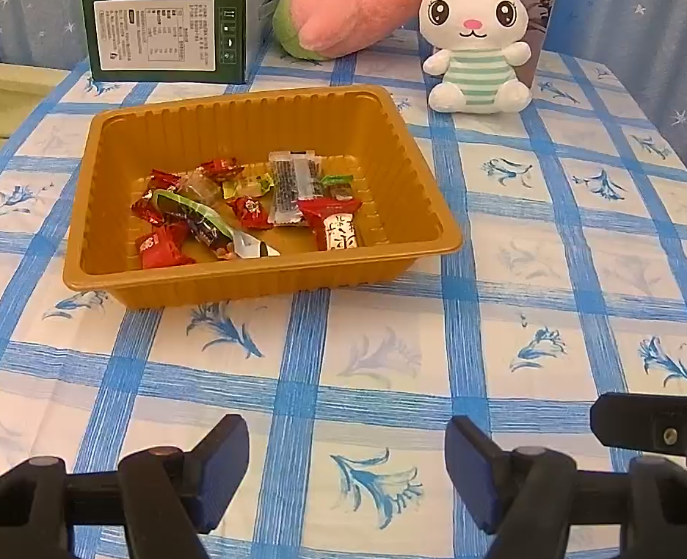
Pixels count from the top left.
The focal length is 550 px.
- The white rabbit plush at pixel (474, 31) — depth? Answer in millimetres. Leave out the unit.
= 540
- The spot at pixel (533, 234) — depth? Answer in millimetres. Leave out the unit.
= 479
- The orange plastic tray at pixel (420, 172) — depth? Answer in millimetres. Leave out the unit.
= 419
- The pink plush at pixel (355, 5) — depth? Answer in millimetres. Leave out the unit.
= 604
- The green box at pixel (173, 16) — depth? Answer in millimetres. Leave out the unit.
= 553
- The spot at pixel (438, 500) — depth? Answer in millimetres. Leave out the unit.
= 310
